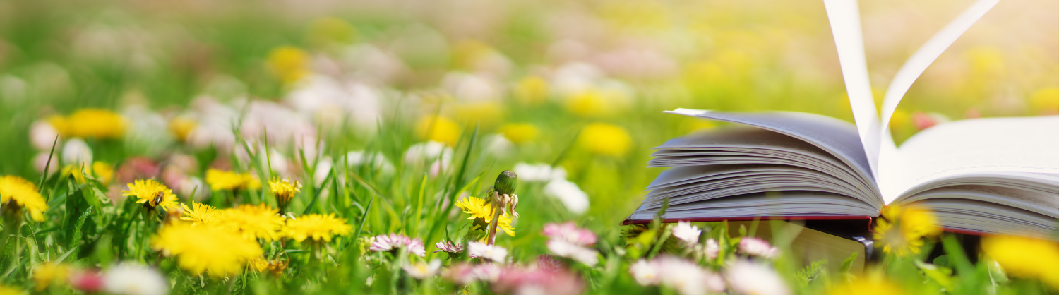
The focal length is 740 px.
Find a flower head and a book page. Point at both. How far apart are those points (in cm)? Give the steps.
Flower head: at (205, 248), depth ≈ 30.7 cm
Book page: at (802, 130), depth ≈ 43.9 cm
Gap in the image plane ≈ 30.3 cm
Depth gap = 43.9 - 30.7 = 13.2 cm
Distance = √(gap in the image plane² + depth gap²) = √(30.3² + 13.2²) = 33.1 cm
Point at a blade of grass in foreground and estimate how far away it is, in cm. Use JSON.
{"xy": [455, 191], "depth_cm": 49.3}
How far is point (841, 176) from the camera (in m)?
0.416
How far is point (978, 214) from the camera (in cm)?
42.3
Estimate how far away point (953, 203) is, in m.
0.420
